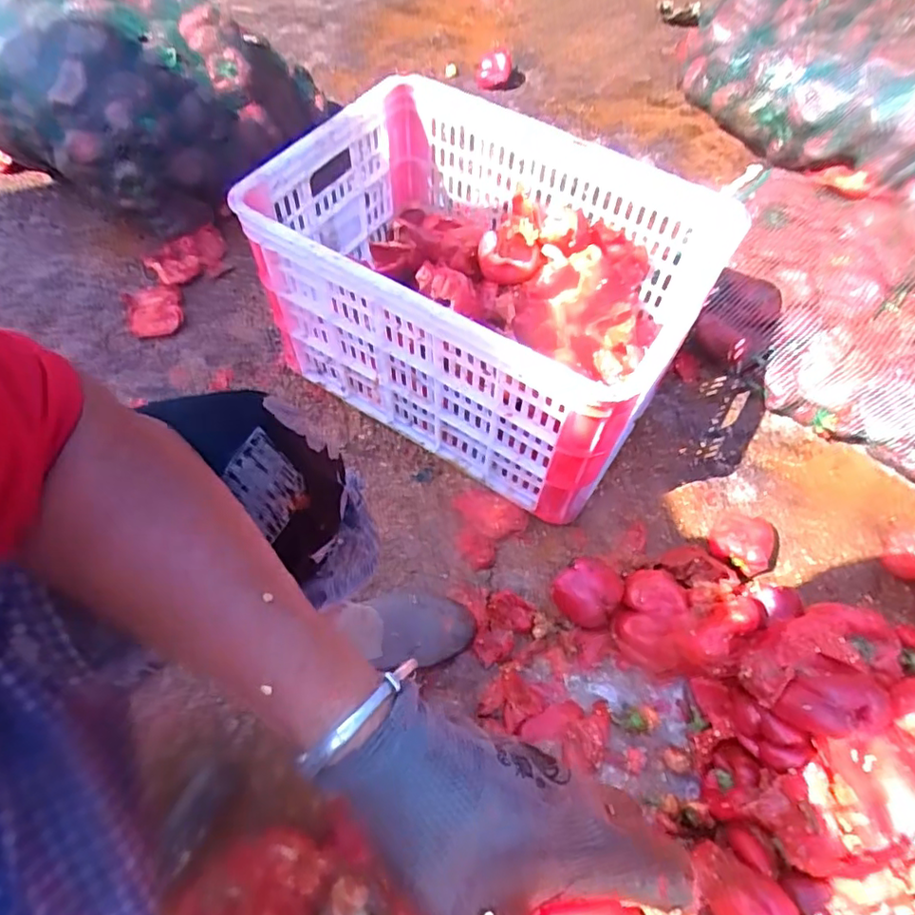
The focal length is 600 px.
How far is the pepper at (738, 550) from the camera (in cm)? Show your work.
Endpoints: (707, 545), (779, 545)
Actual span ≈ 9.4 cm
Apparent span = 779 - 707 = 72 px
Distance from the camera = focal length * actual span / apparent span = 600 * 9.4 / 72 = 78.3 cm
